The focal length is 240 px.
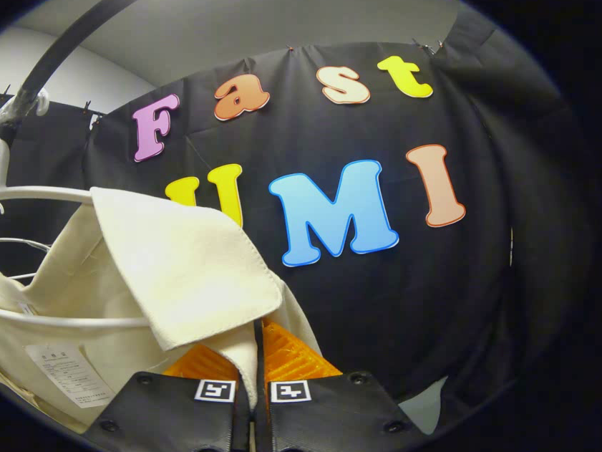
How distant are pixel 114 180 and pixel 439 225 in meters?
1.290

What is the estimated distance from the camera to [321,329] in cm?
67.7

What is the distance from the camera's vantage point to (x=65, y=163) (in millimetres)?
567

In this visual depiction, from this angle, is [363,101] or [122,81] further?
[122,81]

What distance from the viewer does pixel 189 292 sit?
89mm

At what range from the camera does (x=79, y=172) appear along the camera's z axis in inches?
25.80

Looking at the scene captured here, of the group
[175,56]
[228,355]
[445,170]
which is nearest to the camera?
[228,355]

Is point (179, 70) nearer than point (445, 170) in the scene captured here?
No

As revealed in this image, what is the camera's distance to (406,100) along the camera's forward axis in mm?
668

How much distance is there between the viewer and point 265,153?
69.9 cm

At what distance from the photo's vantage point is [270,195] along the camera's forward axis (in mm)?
691

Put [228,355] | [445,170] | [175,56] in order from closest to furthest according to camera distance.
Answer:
[228,355] < [445,170] < [175,56]

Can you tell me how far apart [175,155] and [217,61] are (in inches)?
70.46

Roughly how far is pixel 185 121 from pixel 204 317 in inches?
36.27

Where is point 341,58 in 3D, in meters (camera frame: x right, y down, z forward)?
(0.223, -0.774, 0.696)

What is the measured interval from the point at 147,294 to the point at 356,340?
0.780 meters

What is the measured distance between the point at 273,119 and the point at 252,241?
47.2 centimetres

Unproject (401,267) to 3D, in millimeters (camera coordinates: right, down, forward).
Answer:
(322, 146, 663)

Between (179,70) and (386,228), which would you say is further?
(179,70)

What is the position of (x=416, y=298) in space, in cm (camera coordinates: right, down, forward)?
(40.5, 27.2, 66.8)

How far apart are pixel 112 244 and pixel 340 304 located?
68.8cm

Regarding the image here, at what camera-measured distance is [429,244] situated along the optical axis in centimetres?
65.6

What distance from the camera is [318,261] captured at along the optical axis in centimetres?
67.3
